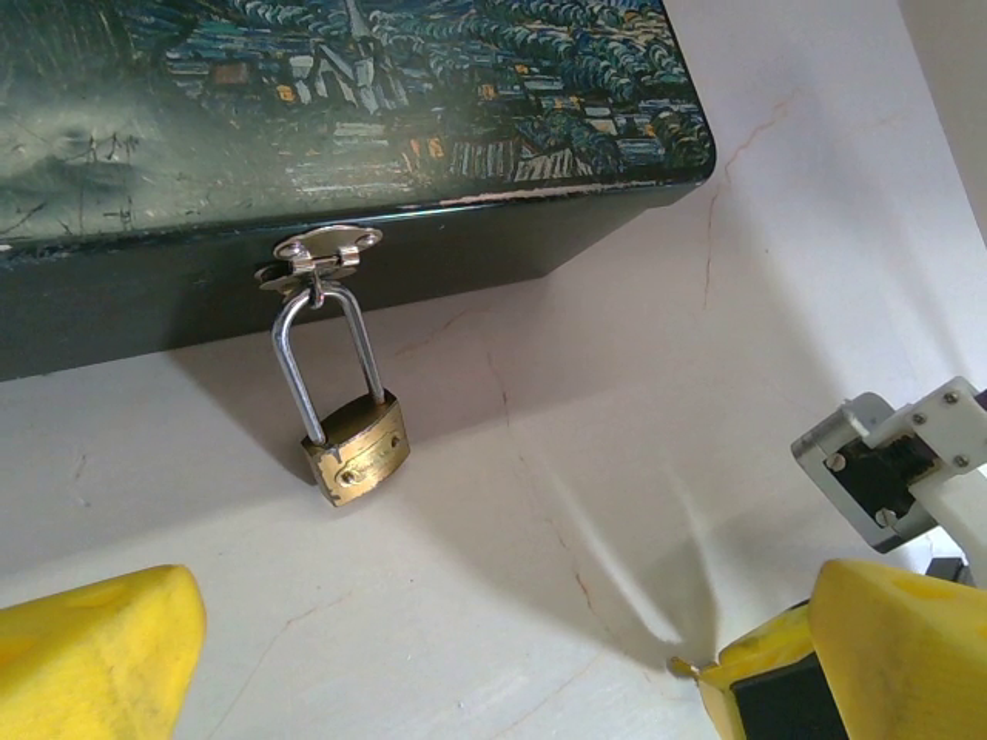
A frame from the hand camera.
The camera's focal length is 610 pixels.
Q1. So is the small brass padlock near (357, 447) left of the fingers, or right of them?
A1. left

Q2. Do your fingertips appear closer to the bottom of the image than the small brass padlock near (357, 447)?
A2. yes

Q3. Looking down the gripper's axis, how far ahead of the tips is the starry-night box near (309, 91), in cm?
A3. ~6.4 centimeters

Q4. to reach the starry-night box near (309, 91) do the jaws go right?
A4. no

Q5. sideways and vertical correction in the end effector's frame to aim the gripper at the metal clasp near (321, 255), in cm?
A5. left: 3.8 centimeters; up: 3.8 centimeters

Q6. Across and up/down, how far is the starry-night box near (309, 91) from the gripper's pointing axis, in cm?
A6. left: 3.9 centimeters; up: 7.0 centimeters

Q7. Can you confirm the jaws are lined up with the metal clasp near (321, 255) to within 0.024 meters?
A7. no

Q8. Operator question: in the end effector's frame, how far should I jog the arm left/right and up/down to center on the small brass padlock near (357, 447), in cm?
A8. left: 4.1 centimeters; down: 2.3 centimeters

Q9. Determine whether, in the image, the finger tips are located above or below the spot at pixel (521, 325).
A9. below

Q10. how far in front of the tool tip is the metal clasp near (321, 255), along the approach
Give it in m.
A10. ~0.056 meters

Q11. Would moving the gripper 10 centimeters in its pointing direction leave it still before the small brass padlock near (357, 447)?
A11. no

